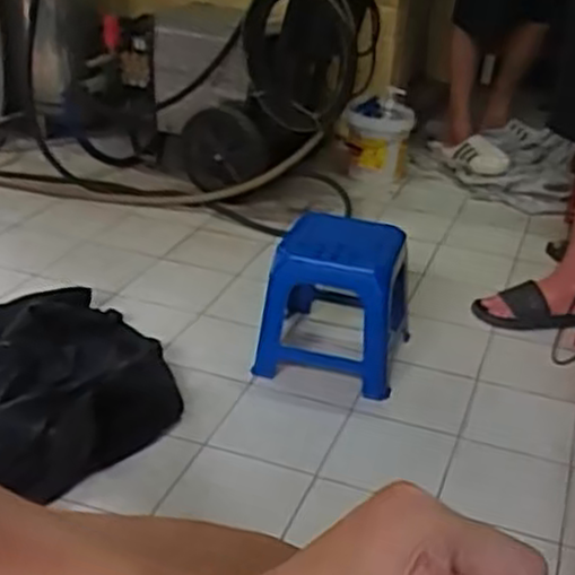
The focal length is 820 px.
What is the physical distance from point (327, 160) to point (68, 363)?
1.354 meters

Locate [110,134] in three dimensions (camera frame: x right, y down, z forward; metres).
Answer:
(-0.553, -0.472, 2.709)

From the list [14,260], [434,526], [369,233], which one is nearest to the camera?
[434,526]

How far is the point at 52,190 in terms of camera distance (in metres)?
2.254

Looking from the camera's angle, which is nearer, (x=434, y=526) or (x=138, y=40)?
(x=434, y=526)

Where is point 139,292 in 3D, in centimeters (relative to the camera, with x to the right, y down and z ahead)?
(-31.7, 1.6, 181.9)

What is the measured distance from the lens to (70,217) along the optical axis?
84.77 inches

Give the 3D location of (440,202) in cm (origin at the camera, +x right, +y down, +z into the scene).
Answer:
(46.3, -24.9, 246.0)

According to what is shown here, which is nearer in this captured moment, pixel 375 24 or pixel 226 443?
pixel 226 443

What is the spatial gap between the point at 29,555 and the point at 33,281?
154.6cm

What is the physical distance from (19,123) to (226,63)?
0.847m

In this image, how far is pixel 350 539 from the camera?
0.859ft

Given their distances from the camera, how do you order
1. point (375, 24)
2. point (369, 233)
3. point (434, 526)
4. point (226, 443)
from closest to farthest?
point (434, 526), point (226, 443), point (369, 233), point (375, 24)

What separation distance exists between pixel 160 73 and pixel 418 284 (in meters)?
0.939

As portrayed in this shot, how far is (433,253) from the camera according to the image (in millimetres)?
2148

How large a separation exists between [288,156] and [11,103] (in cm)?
110.2

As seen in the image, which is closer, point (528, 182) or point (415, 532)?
point (415, 532)

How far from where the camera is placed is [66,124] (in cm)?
261.1

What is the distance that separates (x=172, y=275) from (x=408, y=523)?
168.8cm

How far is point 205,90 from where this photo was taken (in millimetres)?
2254

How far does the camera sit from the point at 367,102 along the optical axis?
2447 mm

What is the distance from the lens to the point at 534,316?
5.767 feet

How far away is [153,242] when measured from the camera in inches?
80.93
